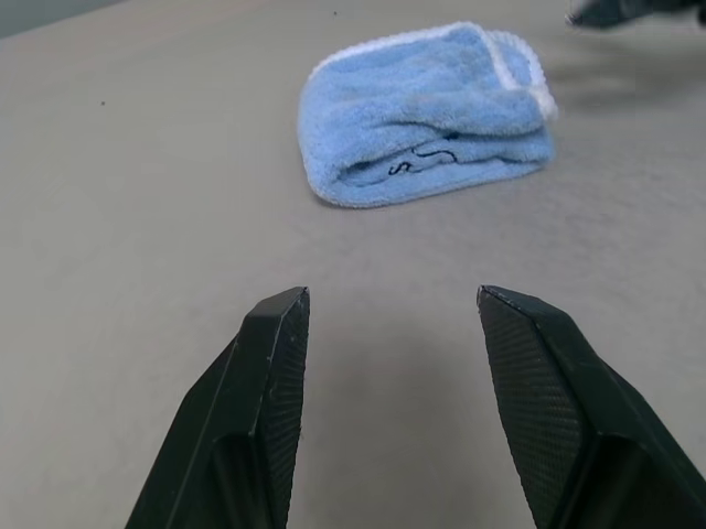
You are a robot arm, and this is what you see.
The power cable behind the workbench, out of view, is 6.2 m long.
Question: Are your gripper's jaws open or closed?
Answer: Open

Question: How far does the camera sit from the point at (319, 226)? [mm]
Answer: 224 millimetres.

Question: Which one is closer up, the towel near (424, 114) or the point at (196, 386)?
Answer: The point at (196, 386).

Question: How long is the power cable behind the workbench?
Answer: The power cable behind the workbench is 6.2 m long.

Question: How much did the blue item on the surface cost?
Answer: I can't tell its price from the photo.

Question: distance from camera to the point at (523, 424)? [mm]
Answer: 78 millimetres.

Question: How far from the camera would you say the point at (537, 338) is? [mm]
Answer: 73 millimetres.

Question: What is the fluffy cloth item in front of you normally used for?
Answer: Drying or wiping things

